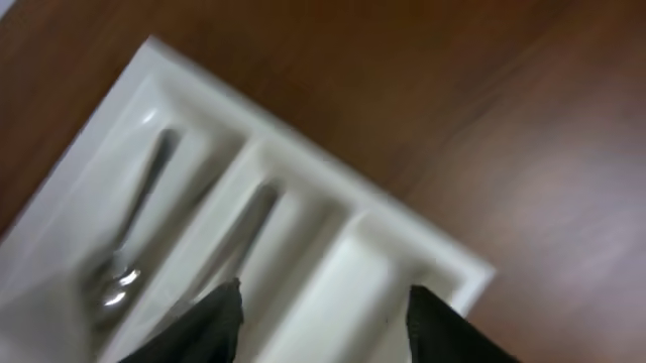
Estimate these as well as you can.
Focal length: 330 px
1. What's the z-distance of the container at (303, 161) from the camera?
roughly 10.2 in
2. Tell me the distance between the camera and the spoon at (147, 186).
roughly 11.8 in
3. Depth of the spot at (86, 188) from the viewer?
roughly 10.6 in
